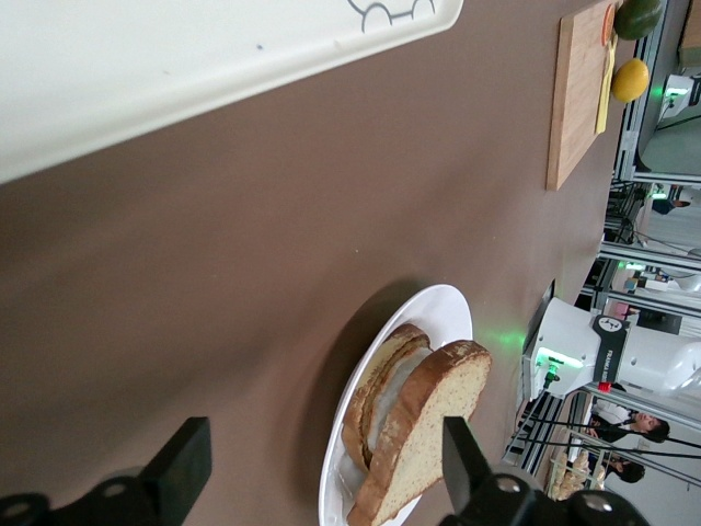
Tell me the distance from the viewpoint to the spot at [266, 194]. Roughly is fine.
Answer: around 9 inches
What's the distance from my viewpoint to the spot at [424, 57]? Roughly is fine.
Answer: around 12 inches
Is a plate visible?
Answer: yes
